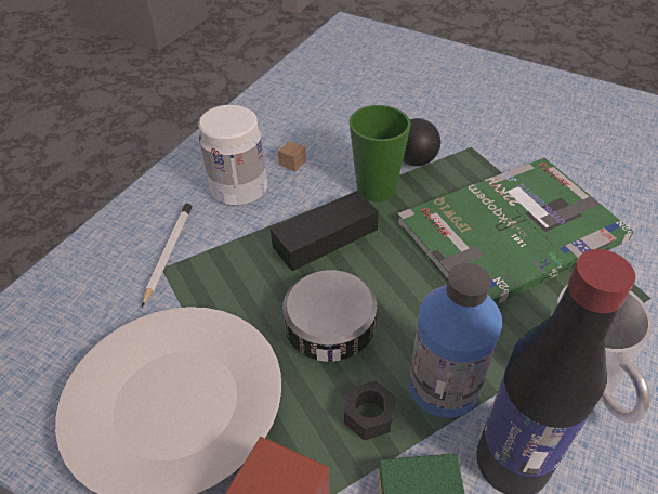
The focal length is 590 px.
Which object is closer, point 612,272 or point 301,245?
point 612,272

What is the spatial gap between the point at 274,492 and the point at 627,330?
1.033ft

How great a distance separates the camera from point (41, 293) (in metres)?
0.59

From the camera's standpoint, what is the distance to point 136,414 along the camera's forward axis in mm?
498

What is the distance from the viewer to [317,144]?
751 mm

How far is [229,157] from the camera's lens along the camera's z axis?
0.62 metres

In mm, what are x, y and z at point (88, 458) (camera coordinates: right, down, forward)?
(-181, 160, 462)

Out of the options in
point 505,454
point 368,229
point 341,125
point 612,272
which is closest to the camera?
point 612,272

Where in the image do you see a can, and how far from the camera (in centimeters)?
[329, 315], 52.3 centimeters

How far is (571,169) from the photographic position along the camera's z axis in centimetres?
71.0

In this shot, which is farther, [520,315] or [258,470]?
[520,315]

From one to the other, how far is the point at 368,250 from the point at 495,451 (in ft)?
0.86

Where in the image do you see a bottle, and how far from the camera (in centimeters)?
(554, 379), 33.6 centimeters

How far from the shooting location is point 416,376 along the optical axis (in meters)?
0.48

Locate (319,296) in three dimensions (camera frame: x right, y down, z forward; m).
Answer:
(-0.008, 0.045, 0.538)

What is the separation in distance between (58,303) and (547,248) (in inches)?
19.15

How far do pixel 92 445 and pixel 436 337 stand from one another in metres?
0.28

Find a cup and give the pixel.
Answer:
(378,153)

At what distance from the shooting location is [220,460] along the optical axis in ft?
1.50

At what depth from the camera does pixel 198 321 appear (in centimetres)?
54.7
